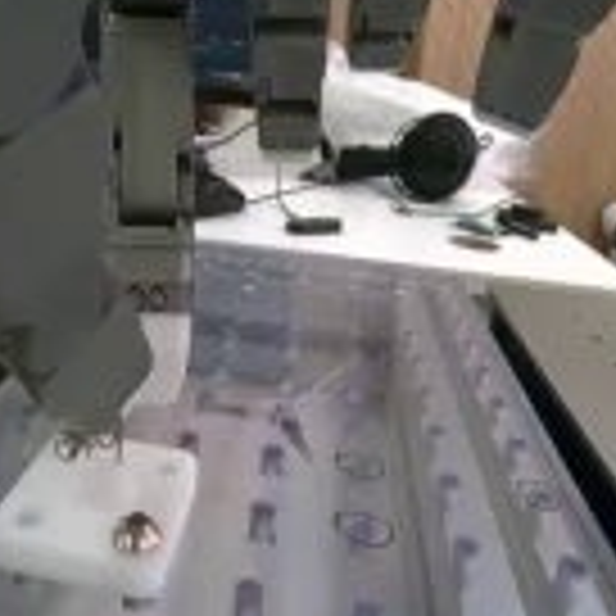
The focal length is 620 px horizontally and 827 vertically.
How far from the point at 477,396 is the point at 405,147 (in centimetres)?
71.3

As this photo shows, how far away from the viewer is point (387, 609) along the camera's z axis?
0.438 feet

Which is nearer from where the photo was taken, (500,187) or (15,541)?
(15,541)

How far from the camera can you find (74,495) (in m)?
0.14

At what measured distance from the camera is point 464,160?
901 mm

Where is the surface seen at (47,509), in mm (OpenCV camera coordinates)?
(-57, 34, 132)

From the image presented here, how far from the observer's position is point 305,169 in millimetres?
1052

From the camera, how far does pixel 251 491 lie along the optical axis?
162 mm

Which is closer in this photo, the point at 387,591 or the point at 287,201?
the point at 387,591

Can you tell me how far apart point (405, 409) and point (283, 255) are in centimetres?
15.3

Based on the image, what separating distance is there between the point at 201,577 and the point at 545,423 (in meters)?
0.16

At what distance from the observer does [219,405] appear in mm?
199

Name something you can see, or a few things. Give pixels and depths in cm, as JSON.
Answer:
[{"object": "white block", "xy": [61, 518], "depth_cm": 13.1}]

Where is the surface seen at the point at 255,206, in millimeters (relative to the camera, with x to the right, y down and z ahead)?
(-68, -98, 791)

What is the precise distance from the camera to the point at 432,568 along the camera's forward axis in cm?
14.7

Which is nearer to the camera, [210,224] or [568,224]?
[210,224]

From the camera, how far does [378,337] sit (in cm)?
26.6

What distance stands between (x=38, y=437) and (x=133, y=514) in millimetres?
54
